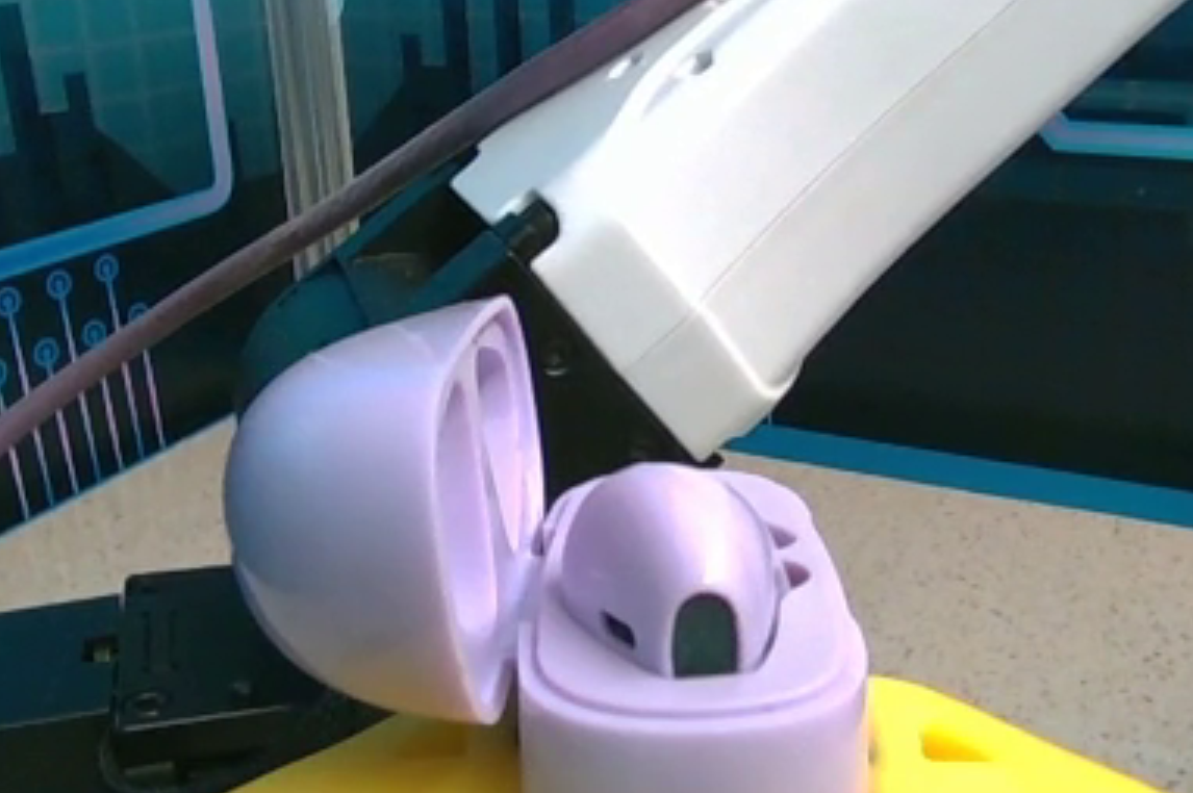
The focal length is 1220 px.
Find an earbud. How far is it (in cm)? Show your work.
Pixel: (669, 576)
Edges: (581, 500), (769, 641)
Apparent span = √((769 − 581)² + (641 − 500)²) = 235 px
Real span ≈ 1.3 cm
Distance from the camera = focal length × real span / apparent span = 1220 × 1.3 / 235 = 6.7 cm
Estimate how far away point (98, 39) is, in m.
0.76
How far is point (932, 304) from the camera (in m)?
0.78
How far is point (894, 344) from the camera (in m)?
0.80
